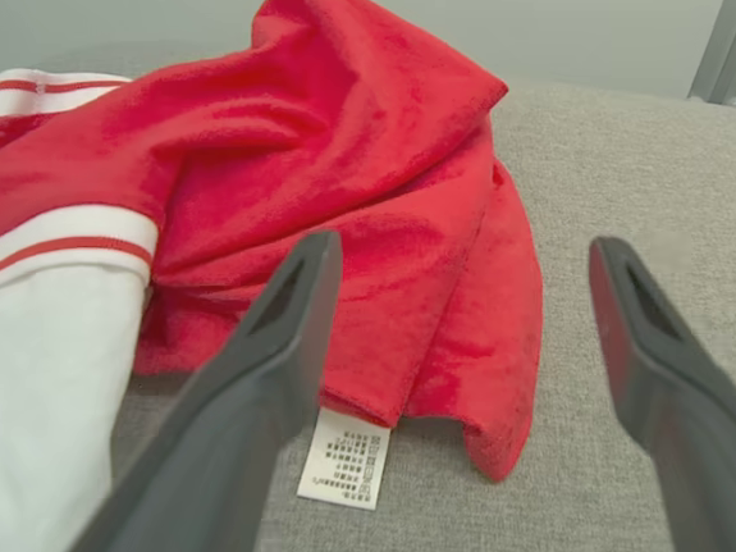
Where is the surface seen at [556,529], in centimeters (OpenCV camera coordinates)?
(5.8, 7.8, 19.4)

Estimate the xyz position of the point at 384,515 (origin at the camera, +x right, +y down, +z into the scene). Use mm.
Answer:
(6, 73, 198)

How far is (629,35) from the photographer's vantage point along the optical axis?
0.671 meters

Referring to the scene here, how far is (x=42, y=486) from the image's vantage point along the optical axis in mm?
166

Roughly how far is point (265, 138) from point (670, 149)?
0.785 feet

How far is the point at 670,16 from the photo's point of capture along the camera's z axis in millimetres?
654

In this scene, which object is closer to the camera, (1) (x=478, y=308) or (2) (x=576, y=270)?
(1) (x=478, y=308)

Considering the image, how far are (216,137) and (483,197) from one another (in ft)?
0.308

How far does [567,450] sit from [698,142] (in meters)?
0.233

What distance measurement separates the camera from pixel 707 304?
0.255 meters

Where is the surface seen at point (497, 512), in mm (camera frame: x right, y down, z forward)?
(41, 74, 198)

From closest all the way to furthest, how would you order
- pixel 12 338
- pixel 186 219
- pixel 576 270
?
pixel 12 338
pixel 186 219
pixel 576 270

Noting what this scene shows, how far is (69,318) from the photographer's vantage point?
17.5 cm

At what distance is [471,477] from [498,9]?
57.7cm

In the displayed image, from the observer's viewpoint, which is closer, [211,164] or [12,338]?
[12,338]

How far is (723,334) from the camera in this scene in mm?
243

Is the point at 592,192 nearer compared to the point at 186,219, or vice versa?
the point at 186,219

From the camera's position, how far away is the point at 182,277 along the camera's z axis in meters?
0.206

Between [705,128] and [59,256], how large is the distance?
0.352 meters

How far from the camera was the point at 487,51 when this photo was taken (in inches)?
26.75

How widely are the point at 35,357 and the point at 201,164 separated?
0.270 ft

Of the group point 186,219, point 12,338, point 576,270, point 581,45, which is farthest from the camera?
point 581,45

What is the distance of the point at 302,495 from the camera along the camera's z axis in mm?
201
